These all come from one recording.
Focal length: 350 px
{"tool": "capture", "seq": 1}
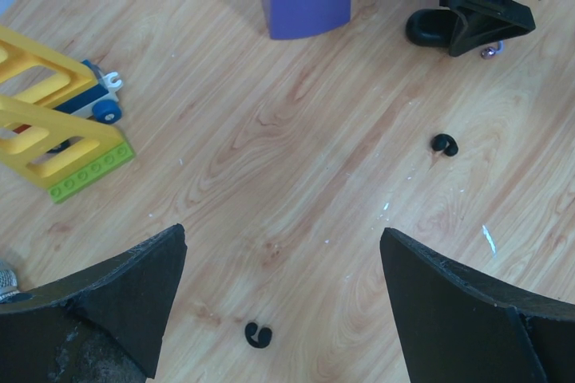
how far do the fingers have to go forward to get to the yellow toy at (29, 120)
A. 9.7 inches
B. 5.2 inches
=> B. 5.2 inches
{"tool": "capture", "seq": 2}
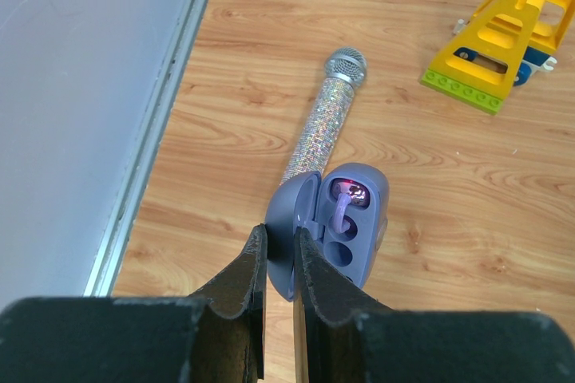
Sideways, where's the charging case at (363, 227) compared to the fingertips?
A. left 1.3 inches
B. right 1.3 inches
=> B. right 1.3 inches
